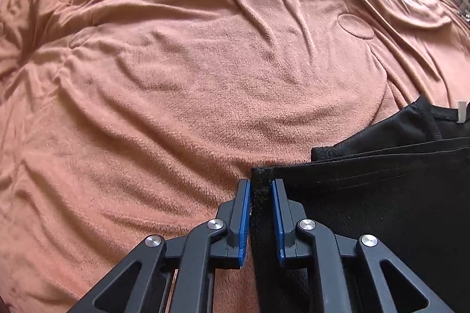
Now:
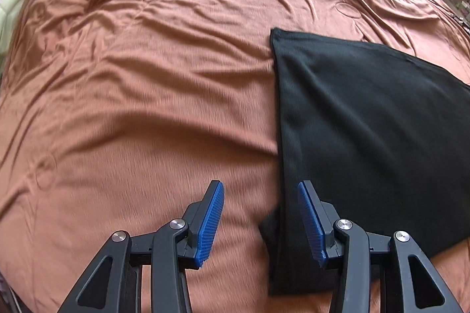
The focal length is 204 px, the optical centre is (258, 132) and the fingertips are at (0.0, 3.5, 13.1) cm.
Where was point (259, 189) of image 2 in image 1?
out of view
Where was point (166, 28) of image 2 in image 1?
[78, 105]
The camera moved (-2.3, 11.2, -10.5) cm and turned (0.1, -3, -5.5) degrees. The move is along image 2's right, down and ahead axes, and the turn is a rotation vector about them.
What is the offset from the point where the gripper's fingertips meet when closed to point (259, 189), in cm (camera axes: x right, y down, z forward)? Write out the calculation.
Same point in image 1: out of view, so can't triangulate
Depth by eye: about 15.9 cm
Right of the camera: about 0.1 cm
Down from the camera: about 4.6 cm
Offset = (right, down, depth) - fingertips = (0.1, 4.6, 15.9) - (0.0, 3.5, 13.1) = (0.1, 1.1, 2.8) cm
Would closing now pinch that exact spot? no
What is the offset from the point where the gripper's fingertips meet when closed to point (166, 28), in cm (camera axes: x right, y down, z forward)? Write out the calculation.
Same point in image 1: (78, 105)
Lens distortion: too large to triangulate
Depth by eye: about 24.5 cm
Right of the camera: about -13.3 cm
Down from the camera: about -15.1 cm
Offset = (right, down, depth) - fingertips = (-13.3, -15.1, 24.5) - (0.0, 3.5, 13.1) = (-13.3, -18.6, 11.4) cm
Would closing now pinch that exact spot? no
